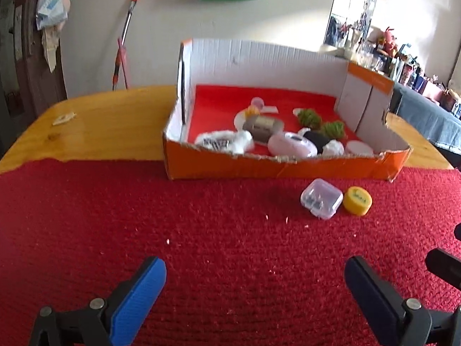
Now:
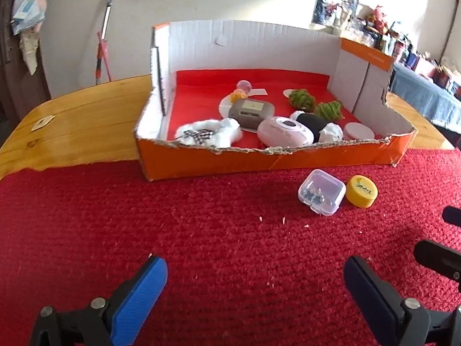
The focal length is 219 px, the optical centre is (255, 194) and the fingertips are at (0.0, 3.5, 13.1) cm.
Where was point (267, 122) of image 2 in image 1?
[277, 136]
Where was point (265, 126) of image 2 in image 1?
[274, 139]
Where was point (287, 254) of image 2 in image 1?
[288, 249]
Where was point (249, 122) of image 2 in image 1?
[261, 136]
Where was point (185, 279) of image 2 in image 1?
[198, 262]
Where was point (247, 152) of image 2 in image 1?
[259, 159]
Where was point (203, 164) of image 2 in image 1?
[220, 167]
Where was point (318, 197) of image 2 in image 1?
[318, 203]
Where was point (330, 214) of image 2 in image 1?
[327, 217]
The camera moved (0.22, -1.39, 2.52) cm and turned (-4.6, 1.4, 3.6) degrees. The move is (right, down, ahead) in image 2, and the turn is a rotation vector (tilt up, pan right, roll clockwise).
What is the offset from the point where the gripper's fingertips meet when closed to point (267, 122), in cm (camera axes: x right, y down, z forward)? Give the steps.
In image 1: (277, 136)
Lens distortion: small
With the camera's turn undone = (277, 136) rotated by (4.6, -1.4, -3.6) degrees = (268, 116)
Parallax in y = 116 - 122 = -6 px, too small to triangulate
Estimated depth ≈ 19.7 cm
Right of the camera ≈ 1.2 cm
Down from the camera ≈ -6.7 cm
From the fingertips = (right, down, depth) - fingertips = (1.2, -6.7, 19.7) - (0.0, 3.5, 13.1) = (1.2, -10.2, 6.6) cm
Between the fingers? no
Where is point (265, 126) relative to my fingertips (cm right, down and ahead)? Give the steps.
In image 1: (274, 139)
Lens distortion: small
With the camera's turn undone = (274, 139) rotated by (4.6, -1.4, -3.6) degrees = (265, 119)
Parallax in y = 119 - 126 = -7 px, too small to triangulate
Estimated depth ≈ 19.6 cm
Right of the camera ≈ 0.9 cm
Down from the camera ≈ -6.3 cm
From the fingertips = (right, down, depth) - fingertips = (0.9, -6.3, 19.6) - (0.0, 3.5, 13.1) = (0.9, -9.8, 6.5) cm
Between the fingers? no
